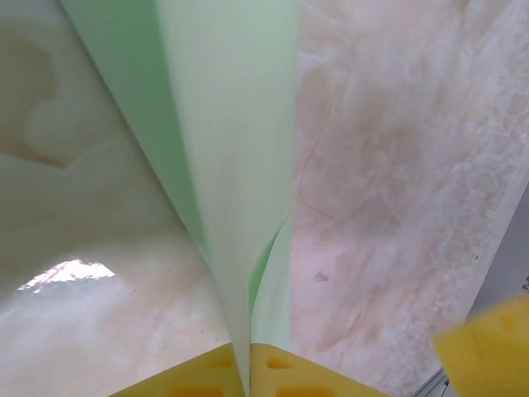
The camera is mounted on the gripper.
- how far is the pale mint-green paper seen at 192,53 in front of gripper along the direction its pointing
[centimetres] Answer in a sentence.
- The forward offset of the pale mint-green paper seen at 192,53 from the gripper's fingertips along the approach axis is 3.9 cm.
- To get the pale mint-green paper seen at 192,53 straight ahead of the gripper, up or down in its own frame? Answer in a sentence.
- To aim directly at the pale mint-green paper seen at 192,53, the end effector must shift, in its own frame, up.
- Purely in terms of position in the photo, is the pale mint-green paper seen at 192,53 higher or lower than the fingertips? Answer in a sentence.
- In the photo, the pale mint-green paper seen at 192,53 appears higher than the fingertips.
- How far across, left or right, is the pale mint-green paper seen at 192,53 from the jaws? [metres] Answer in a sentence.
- The left-right offset of the pale mint-green paper seen at 192,53 with respect to the end effector is 0.015 m left.
